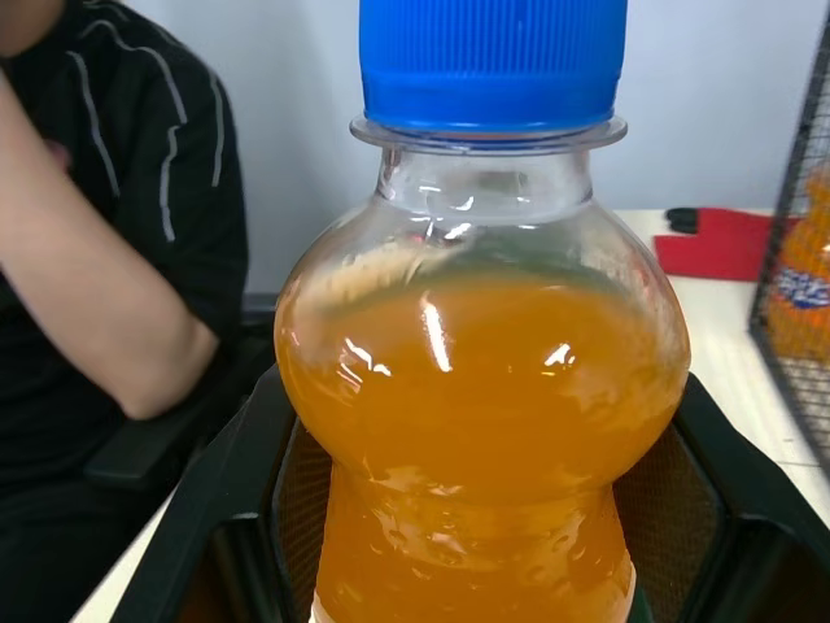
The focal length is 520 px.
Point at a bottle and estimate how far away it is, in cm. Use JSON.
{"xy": [523, 399], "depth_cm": 5.9}
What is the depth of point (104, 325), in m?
0.422
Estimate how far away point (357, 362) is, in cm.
6.0
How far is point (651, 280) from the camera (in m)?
0.068
